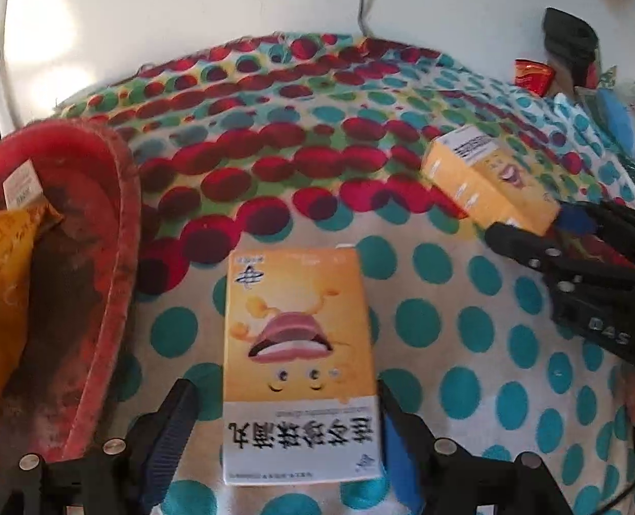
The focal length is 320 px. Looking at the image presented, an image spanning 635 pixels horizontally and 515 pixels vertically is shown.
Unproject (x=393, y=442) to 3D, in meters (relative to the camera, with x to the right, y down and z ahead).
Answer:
(0.024, 0.053, 0.079)

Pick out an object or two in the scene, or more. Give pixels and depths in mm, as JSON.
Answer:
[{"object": "red tray", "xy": [100, 273], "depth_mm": 137}]

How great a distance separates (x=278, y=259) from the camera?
116 millimetres

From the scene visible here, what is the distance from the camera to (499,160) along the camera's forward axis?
0.557ft

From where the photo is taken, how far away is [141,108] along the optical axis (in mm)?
222

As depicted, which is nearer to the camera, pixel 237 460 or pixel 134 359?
pixel 237 460

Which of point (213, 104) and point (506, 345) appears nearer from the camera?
point (506, 345)

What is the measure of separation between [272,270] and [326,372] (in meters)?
0.04

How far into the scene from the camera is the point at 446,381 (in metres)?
0.13

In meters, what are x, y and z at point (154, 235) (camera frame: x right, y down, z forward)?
(-0.086, -0.014, 0.153)

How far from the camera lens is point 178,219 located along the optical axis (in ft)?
0.52

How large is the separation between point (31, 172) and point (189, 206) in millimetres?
124

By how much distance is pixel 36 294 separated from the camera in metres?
0.13

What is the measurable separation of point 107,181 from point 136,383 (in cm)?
13.4

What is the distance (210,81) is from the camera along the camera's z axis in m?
0.25

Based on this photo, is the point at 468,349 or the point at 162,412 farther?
the point at 468,349

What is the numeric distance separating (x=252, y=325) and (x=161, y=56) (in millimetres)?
287

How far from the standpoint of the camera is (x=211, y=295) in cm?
13.7
